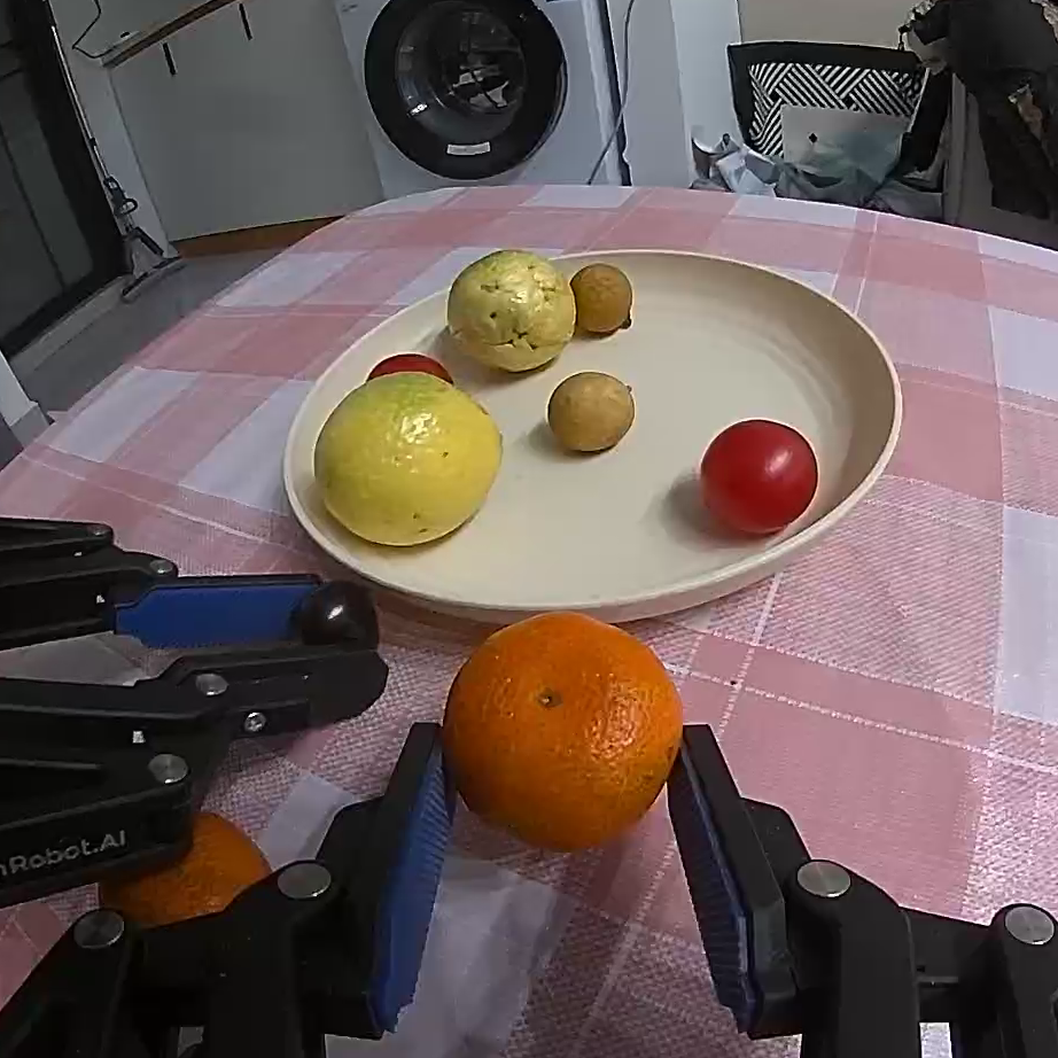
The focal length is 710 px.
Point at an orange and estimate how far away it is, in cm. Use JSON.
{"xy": [562, 731], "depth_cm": 10.5}
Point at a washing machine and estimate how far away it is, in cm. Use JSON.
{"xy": [465, 43], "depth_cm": 121.5}
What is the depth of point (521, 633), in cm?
11.8
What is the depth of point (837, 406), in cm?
21.7
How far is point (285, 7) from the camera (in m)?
1.220
